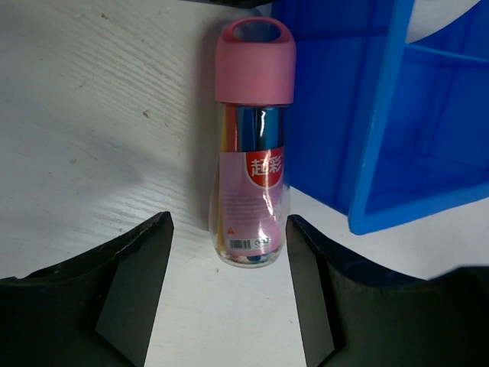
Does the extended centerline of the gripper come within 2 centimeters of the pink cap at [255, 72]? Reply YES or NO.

NO.

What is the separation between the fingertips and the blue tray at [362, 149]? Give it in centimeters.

7.0 centimeters.

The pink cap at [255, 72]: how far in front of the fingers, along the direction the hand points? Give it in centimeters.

About 5.1 centimeters.

